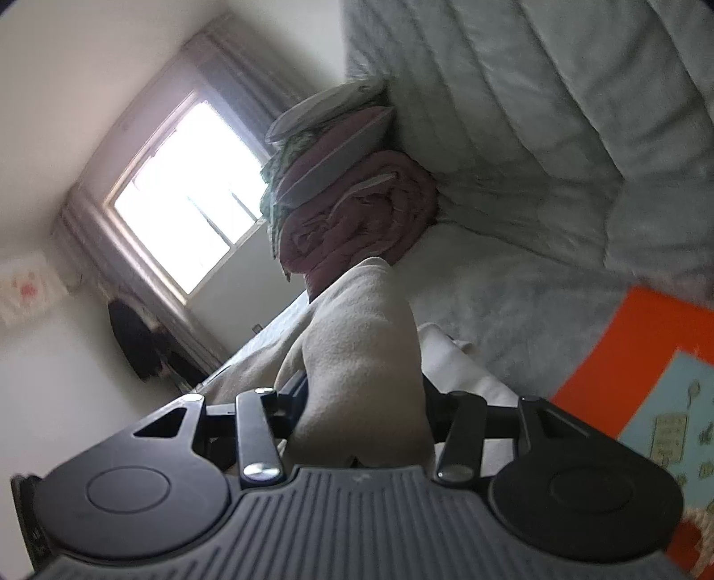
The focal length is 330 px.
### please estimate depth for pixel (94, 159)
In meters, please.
2.22

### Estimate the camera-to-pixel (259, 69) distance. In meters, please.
2.07

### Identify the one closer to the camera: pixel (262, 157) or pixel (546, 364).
pixel (546, 364)

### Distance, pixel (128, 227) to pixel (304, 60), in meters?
2.19

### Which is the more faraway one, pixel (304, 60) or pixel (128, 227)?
pixel (128, 227)

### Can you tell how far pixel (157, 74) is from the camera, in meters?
2.07

